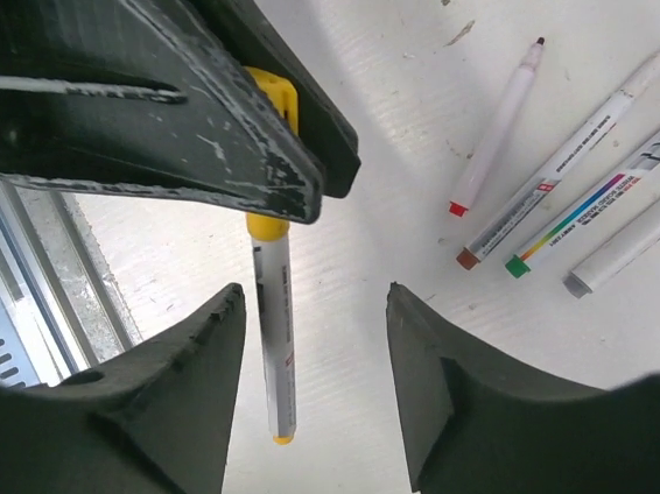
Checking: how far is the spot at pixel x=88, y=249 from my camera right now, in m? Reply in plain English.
Measured from the camera, the spot at pixel x=88, y=249 is 0.274 m away.
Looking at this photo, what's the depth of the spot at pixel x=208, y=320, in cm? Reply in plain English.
Relative to the camera, the spot at pixel x=208, y=320 sits at a depth of 10.8 cm.
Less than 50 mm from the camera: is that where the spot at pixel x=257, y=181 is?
No
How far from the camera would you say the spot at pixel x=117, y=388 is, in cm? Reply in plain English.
Relative to the camera, the spot at pixel x=117, y=388 sits at a depth of 6.5 cm.
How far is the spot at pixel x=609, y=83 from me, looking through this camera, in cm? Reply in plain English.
The distance between the lens and the spot at pixel x=609, y=83 is 20.1 cm.
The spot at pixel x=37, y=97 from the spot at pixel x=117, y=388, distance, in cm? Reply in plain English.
Taking depth into account, the spot at pixel x=37, y=97 and the spot at pixel x=117, y=388 are 7.3 cm apart.
